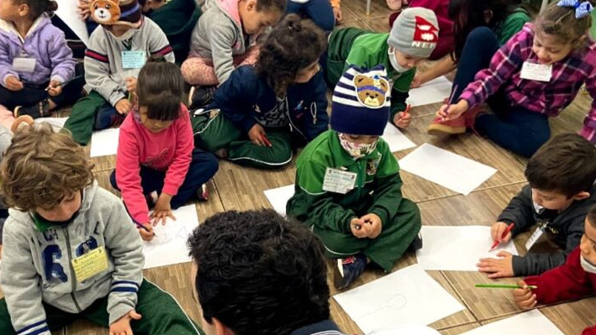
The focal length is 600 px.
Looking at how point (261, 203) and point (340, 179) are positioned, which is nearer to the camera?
point (340, 179)

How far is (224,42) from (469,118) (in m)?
1.23

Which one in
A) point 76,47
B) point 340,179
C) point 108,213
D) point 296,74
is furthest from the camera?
point 76,47

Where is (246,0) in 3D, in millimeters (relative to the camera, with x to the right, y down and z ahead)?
(-249, -809, 2883)

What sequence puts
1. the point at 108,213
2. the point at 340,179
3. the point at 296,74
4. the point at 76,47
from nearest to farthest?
the point at 108,213
the point at 340,179
the point at 296,74
the point at 76,47

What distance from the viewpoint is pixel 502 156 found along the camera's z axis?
2.75 metres

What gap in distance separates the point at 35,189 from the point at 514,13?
2402 millimetres

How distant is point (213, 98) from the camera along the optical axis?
2752mm

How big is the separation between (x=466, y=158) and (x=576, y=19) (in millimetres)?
703

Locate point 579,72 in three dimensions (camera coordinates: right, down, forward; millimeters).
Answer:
(1168, -396, 2606)

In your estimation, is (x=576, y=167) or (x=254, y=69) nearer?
(x=576, y=167)

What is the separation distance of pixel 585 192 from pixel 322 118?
1104 mm

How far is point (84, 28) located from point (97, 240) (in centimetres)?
187

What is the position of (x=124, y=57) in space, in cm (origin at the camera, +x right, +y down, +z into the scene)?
(-84, -53, 283)

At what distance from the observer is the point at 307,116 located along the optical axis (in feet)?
8.81

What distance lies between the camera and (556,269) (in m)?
1.99

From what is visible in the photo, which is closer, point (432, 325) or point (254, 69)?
point (432, 325)

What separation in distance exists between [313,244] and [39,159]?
2.62 ft

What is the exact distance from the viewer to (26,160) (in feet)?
4.80

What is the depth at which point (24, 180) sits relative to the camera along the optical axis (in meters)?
1.45

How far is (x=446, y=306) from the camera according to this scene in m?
1.96

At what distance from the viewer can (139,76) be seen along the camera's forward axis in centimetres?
205

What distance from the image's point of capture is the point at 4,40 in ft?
9.40
